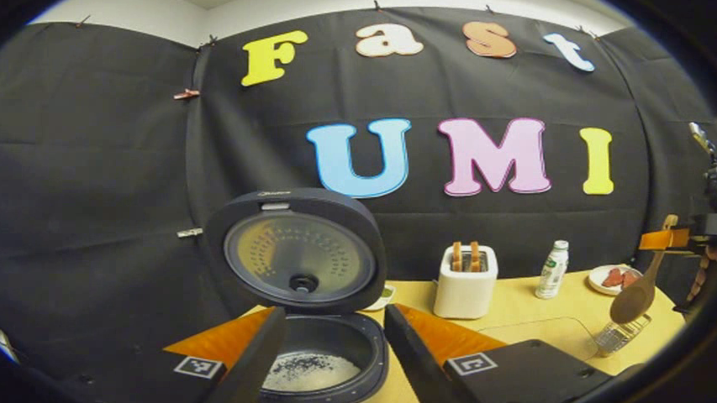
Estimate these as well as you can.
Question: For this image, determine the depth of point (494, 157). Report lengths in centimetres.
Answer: 75cm

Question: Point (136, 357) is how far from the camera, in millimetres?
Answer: 55mm

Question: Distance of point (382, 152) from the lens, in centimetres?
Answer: 84cm

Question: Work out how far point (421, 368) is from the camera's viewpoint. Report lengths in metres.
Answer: 0.09m

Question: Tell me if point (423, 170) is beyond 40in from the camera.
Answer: no

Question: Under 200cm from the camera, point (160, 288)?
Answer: yes

